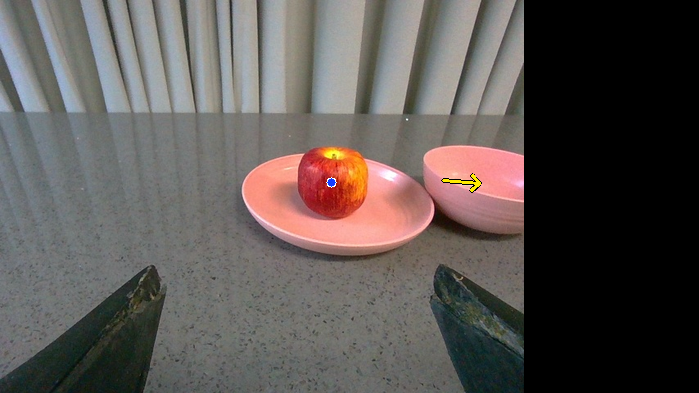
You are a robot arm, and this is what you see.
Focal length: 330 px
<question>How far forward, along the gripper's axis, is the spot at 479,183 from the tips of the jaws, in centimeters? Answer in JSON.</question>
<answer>{"answer_cm": 26.6}</answer>
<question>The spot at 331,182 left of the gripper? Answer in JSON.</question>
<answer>{"answer": false}</answer>
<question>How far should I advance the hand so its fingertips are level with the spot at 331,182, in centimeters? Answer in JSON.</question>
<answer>{"answer_cm": 18.7}</answer>
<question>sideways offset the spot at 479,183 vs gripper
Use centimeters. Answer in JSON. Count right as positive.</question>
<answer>{"right_cm": 25.1}</answer>
